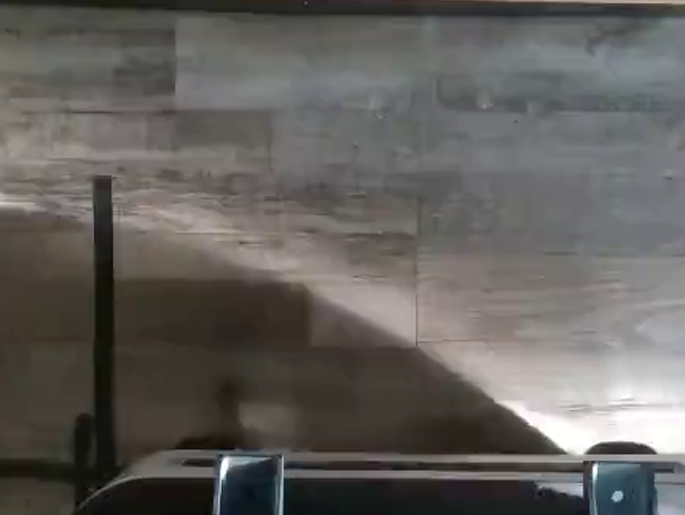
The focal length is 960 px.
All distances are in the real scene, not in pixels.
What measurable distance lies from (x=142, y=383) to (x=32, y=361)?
0.113 meters

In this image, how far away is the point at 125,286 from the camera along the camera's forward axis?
972mm

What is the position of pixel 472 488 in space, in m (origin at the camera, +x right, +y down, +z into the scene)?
(0.085, 0.151, 0.625)

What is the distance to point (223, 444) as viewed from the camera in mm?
966

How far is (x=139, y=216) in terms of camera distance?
972mm

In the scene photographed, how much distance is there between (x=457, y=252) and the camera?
3.140ft

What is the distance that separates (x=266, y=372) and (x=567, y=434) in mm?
306

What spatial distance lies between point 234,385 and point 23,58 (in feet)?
1.286

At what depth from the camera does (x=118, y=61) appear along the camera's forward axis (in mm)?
974

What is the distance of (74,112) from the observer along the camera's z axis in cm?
97.6

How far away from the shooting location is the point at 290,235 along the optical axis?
96.4cm

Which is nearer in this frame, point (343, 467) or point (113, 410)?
point (343, 467)

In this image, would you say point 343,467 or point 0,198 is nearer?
point 343,467

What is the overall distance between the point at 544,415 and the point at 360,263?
0.236m

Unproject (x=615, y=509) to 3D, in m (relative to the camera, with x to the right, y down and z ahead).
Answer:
(0.175, 0.161, 0.614)

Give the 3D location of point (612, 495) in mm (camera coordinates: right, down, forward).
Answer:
(173, 152, 616)

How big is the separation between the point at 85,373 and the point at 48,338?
5.1cm

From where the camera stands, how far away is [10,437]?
97.7 centimetres

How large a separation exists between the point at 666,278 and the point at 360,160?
32.5 cm

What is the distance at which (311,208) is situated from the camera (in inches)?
37.95
